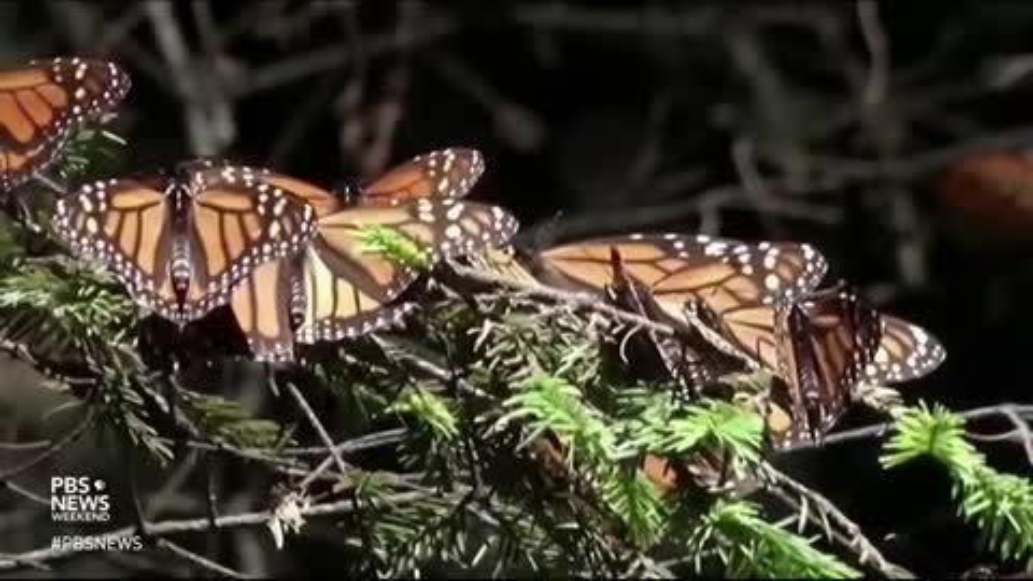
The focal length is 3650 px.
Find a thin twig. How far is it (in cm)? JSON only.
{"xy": [562, 298], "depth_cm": 71.1}
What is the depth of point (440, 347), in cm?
72.8
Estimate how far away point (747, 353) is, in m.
0.712
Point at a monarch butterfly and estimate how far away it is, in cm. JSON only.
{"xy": [691, 272], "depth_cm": 75.0}
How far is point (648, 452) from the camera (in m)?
0.687
